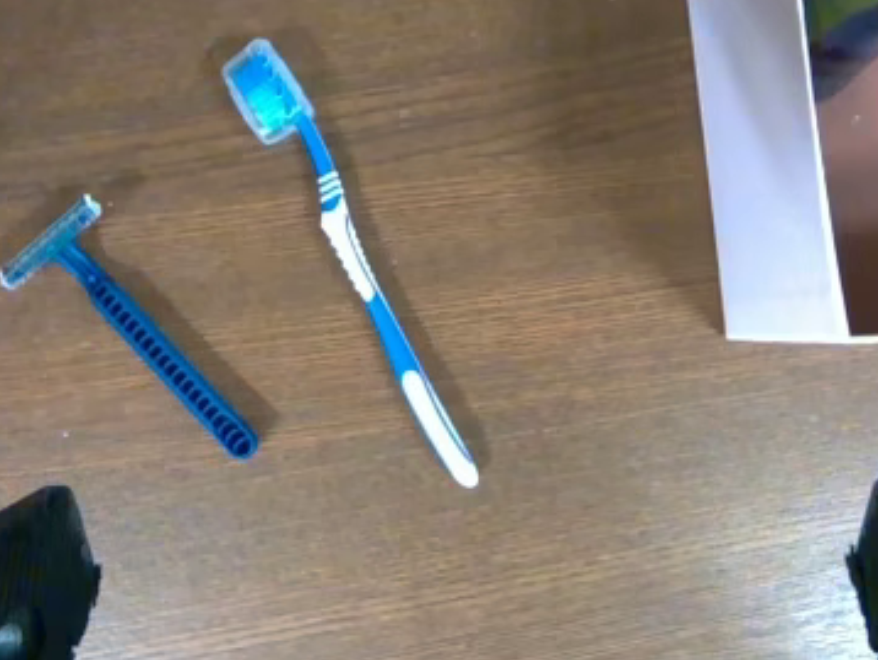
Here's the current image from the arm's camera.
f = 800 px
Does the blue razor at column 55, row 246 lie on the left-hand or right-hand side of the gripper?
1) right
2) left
2
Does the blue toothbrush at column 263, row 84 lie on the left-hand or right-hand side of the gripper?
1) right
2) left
2
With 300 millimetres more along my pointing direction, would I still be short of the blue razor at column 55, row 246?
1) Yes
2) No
2
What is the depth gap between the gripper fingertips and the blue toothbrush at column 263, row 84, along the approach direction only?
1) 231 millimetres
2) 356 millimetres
1
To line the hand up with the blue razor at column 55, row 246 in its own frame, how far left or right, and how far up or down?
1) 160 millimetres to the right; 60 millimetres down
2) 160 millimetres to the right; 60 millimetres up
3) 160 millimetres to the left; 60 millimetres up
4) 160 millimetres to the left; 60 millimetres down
4
